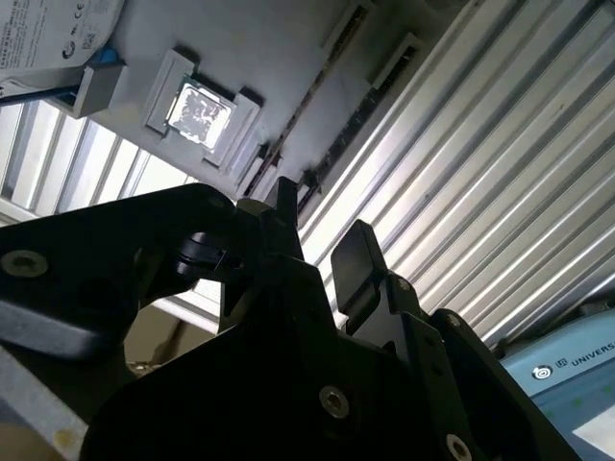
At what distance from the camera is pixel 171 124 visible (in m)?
0.250

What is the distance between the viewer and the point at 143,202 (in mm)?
92

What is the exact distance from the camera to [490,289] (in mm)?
330

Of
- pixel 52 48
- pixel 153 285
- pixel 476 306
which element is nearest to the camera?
pixel 153 285

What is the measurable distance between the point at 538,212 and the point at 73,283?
319 mm

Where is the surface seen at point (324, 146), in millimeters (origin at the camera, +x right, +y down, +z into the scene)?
(12, -58, 264)

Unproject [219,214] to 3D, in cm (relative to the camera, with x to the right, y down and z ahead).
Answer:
(-2.3, -0.4, 10.2)

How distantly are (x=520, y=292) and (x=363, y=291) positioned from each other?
268 mm

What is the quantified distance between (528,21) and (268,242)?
0.779ft

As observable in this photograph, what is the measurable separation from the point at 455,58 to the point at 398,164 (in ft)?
0.255

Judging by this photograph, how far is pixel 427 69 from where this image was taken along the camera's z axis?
0.248 metres

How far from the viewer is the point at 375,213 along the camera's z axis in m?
0.298

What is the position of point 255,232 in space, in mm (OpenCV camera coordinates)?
(-15, 1, 107)

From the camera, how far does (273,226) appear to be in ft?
0.366

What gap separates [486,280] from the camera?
0.326 m

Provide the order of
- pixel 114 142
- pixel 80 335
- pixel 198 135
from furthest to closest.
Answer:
pixel 114 142
pixel 198 135
pixel 80 335

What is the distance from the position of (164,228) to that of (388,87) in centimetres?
18.2

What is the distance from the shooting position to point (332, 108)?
252 millimetres

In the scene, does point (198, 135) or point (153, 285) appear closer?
point (153, 285)

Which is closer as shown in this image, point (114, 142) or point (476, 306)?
point (114, 142)

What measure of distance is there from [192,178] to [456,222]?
208 mm

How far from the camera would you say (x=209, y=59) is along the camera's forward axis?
0.787 feet
